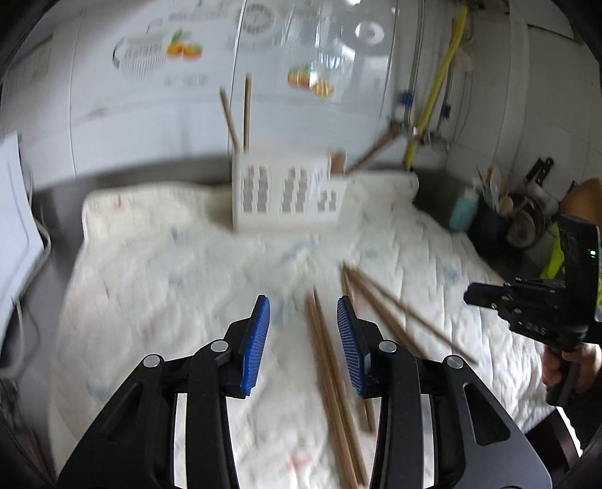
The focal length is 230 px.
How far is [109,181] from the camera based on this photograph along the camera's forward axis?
0.993 feet

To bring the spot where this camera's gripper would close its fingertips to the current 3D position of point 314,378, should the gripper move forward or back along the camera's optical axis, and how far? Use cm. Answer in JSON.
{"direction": "forward", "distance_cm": 6.6}

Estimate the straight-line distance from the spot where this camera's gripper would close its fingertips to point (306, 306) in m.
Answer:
0.15

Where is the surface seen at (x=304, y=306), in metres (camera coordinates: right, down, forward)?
(0.002, 0.076, 0.274)

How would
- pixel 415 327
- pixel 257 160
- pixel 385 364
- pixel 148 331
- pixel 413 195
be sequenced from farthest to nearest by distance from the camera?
pixel 413 195, pixel 257 160, pixel 415 327, pixel 148 331, pixel 385 364

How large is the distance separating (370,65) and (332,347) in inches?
20.78

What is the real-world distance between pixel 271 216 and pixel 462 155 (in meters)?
0.62

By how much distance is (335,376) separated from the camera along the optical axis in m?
0.20

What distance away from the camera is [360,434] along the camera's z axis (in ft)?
0.49

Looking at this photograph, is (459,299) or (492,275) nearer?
(459,299)

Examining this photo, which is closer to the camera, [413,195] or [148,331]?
[148,331]

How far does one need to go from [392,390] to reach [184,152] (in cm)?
44.2

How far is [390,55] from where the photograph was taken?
1.208 feet

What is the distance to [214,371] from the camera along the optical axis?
2.38 inches

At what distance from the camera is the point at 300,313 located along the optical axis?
0.26 m

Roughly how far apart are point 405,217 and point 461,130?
37.9 cm

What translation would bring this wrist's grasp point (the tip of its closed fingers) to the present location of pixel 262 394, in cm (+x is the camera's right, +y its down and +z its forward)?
(-3.7, 10.2, 4.5)

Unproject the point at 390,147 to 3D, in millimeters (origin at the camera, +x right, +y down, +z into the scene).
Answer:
(220, -242, 520)

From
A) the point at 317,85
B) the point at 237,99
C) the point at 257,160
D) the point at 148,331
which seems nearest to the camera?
the point at 148,331

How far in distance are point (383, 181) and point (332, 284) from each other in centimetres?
33.6

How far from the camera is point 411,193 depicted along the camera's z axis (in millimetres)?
587

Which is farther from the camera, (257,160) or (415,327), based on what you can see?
(257,160)

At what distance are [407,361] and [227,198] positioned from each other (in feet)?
1.25

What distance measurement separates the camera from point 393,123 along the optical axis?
1.563ft

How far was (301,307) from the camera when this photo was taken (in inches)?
10.70

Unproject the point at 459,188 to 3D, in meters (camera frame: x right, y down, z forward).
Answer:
(0.486, -0.170, 0.587)

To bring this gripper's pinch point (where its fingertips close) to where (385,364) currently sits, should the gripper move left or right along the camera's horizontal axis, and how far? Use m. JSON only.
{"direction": "right", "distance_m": 0.028}
